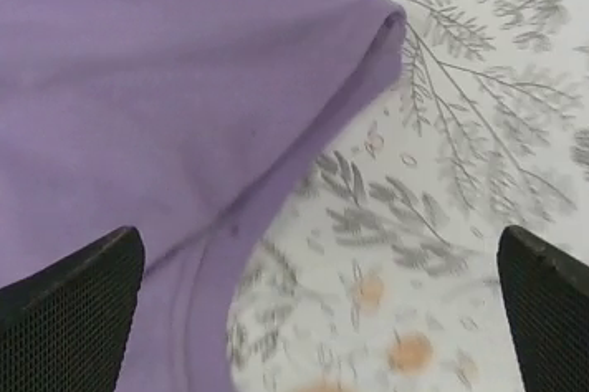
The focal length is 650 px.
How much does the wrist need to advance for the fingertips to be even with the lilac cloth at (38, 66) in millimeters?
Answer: I'd say 116 mm.
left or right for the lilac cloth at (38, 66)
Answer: For the lilac cloth at (38, 66), it's left.
